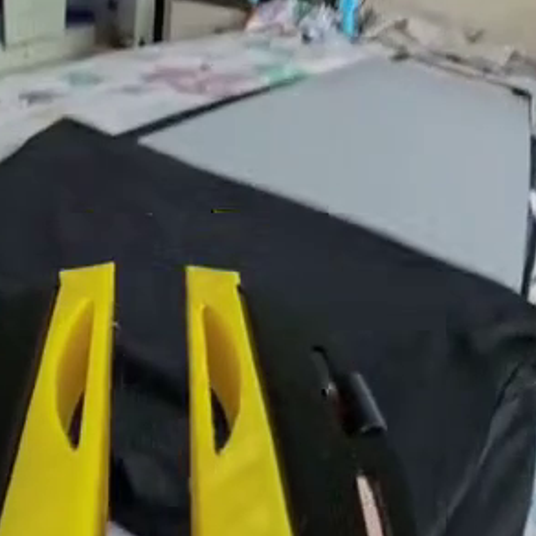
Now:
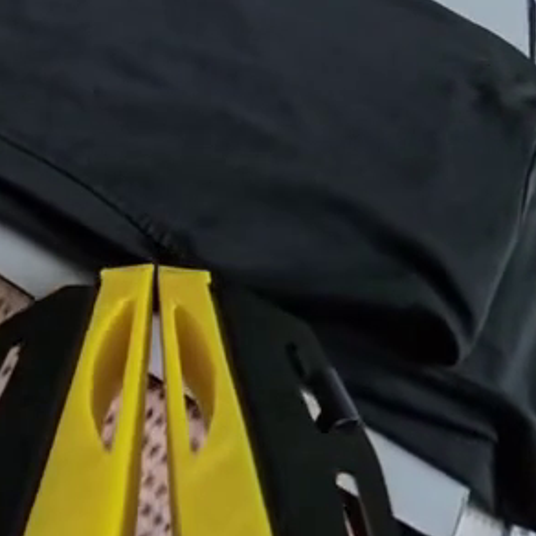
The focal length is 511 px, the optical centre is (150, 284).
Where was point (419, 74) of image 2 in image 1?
[397, 333]
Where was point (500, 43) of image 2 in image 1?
[486, 284]
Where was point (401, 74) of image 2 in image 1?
[379, 336]
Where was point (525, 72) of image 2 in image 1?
[508, 309]
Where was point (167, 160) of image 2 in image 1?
[162, 428]
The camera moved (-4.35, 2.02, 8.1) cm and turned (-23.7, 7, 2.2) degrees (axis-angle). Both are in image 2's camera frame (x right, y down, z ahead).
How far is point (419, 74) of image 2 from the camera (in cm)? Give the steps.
In image 1: (397, 333)
Lens distortion: too large to triangulate
Estimated depth ≈ 34.9 cm
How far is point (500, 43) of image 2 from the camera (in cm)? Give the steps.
In image 1: (486, 284)
Lens distortion: too large to triangulate
Estimated depth ≈ 41.0 cm
